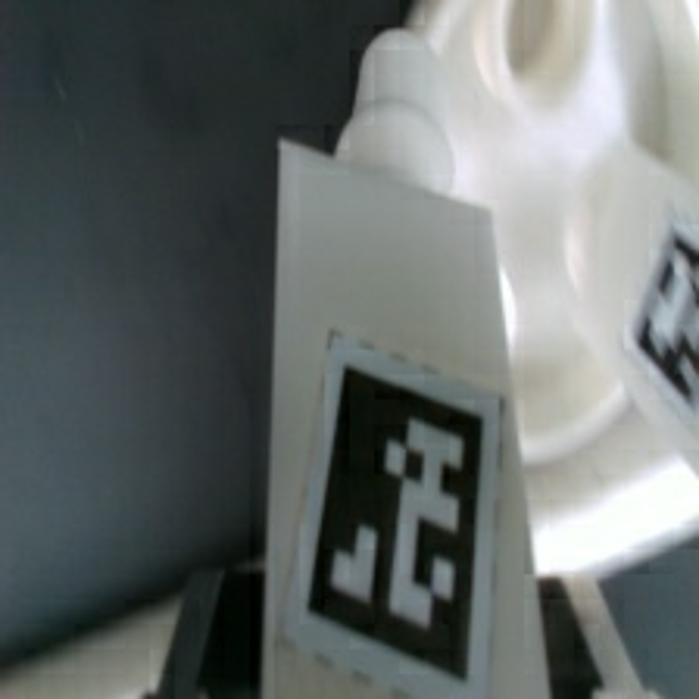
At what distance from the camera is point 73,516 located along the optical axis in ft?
0.670

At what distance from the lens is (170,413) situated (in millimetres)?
196

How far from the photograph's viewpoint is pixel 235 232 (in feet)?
0.591

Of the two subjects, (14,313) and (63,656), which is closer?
(14,313)

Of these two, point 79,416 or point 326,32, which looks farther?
point 79,416

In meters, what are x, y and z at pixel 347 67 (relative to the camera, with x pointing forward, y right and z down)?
(0.169, -0.002, -0.053)

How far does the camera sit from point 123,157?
0.171m

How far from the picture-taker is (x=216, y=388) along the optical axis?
0.640 feet

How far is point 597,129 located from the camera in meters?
0.174

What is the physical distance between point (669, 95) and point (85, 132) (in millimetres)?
199

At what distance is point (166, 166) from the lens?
172mm

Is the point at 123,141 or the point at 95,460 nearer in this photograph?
the point at 123,141

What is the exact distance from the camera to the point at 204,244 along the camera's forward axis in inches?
7.09

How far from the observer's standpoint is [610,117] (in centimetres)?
17.3

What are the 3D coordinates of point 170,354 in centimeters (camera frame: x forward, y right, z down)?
(19.0, -7.1, 0.2)

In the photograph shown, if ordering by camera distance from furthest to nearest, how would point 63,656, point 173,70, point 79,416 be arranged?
point 63,656 > point 79,416 > point 173,70

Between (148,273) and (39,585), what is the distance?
0.099 meters

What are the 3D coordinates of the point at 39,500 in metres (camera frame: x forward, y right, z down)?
(0.202, -0.129, 0.036)

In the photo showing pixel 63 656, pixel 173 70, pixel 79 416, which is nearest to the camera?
pixel 173 70

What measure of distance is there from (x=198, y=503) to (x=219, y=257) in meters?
0.064

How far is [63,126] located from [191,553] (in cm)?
10.7

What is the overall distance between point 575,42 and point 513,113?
2.3cm
